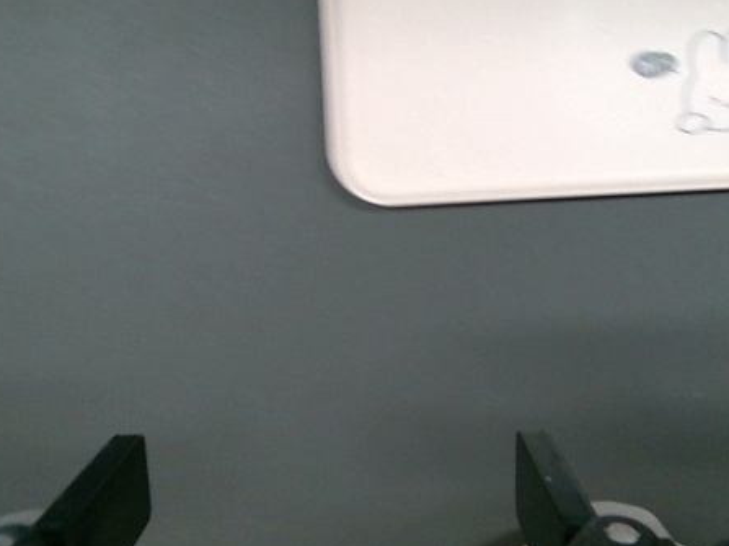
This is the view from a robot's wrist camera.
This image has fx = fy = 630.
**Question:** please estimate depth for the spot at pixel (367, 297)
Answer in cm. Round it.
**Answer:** Close to 40 cm.

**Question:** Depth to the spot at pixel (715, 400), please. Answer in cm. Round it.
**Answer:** About 41 cm.

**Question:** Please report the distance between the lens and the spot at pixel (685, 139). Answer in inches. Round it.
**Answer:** 15 in or so.

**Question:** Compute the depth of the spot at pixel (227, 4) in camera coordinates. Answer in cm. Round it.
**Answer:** Roughly 38 cm from the viewpoint.

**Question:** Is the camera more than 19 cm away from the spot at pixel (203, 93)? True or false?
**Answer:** True.

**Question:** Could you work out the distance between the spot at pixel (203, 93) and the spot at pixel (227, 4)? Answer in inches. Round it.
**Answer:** My estimate is 2 in.

